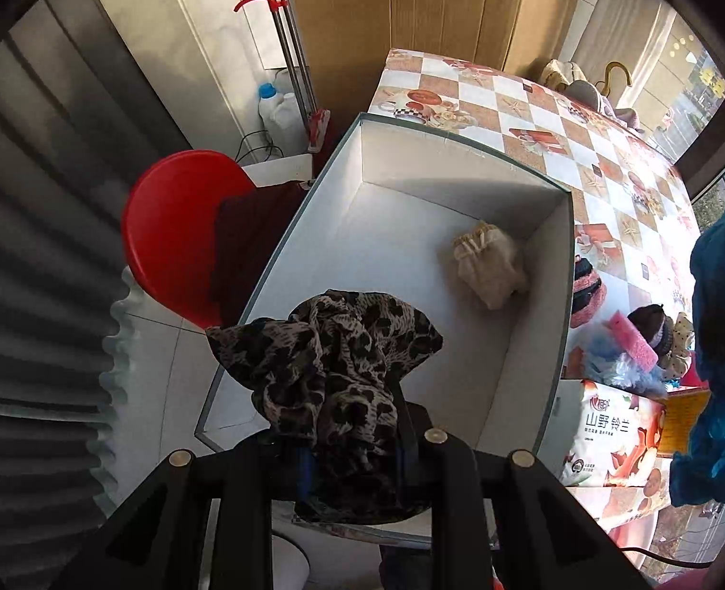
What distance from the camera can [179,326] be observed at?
859mm

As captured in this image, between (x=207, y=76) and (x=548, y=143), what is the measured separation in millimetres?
892

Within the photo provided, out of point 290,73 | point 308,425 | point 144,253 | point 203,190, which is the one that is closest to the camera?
point 308,425

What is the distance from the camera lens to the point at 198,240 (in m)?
0.48

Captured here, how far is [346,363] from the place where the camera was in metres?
0.09

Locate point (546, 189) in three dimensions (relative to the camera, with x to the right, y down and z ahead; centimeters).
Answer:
(16.4, -9.5, 21.2)

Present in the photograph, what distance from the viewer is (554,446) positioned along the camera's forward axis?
19.1 cm

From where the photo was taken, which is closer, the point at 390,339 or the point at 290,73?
the point at 390,339

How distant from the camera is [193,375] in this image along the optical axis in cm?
80.4

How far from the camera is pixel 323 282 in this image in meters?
0.28

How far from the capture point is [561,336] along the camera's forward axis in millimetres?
172

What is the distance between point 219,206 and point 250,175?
0.34 metres

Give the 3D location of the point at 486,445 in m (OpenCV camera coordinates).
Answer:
(0.107, 0.126, 0.210)

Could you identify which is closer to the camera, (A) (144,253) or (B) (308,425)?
(B) (308,425)

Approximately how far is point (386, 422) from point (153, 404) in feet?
3.49

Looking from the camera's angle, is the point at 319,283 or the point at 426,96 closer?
the point at 319,283

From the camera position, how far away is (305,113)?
771 millimetres

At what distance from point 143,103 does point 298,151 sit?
61.2 cm

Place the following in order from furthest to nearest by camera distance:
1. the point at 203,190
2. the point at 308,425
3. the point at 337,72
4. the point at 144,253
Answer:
the point at 337,72 → the point at 203,190 → the point at 144,253 → the point at 308,425

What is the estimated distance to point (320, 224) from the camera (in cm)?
24.6

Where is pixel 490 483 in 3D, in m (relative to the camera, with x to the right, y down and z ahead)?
(0.036, 0.051, 0.062)

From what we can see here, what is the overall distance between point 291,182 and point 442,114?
37.5 centimetres

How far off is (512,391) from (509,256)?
0.12m
